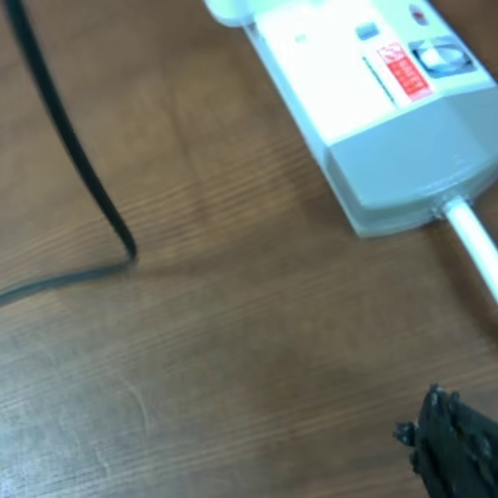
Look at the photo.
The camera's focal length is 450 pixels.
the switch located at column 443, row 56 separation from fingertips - 15.4 cm.
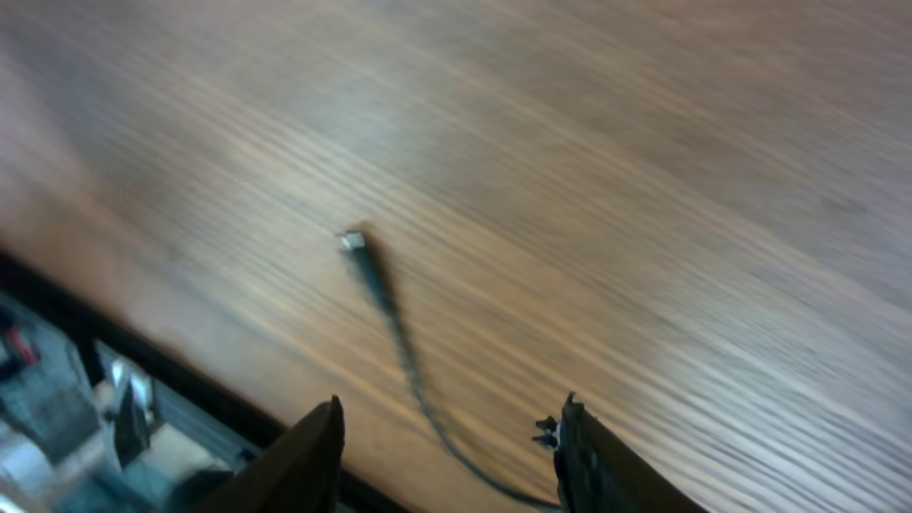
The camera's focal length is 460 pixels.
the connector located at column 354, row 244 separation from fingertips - 10.3 cm.
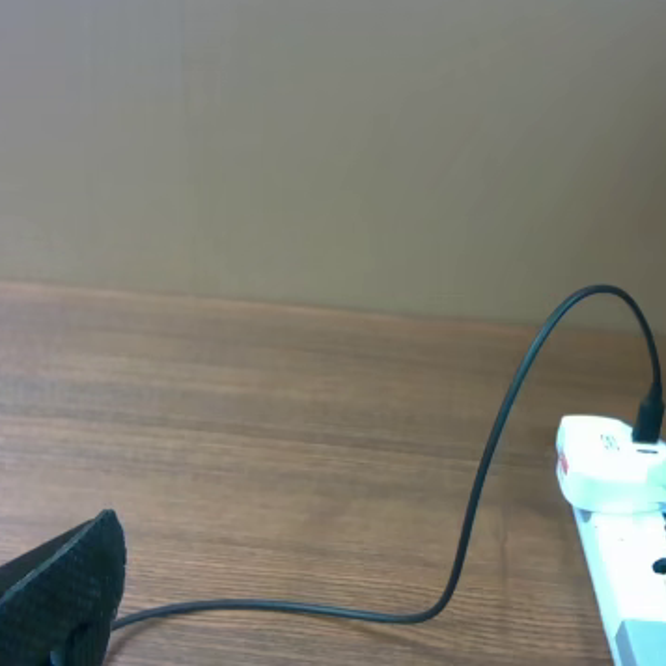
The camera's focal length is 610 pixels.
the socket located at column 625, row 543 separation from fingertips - 26.9 cm.
